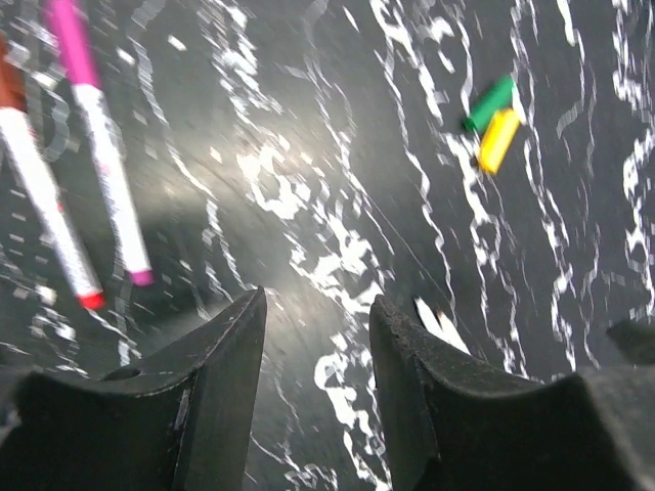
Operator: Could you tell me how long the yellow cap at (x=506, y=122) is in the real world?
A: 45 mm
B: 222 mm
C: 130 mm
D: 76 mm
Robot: A
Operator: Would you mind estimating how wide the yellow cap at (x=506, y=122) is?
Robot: 17 mm
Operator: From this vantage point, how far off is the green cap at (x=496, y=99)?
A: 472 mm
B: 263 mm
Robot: B
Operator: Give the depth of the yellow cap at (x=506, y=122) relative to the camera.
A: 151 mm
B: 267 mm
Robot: B
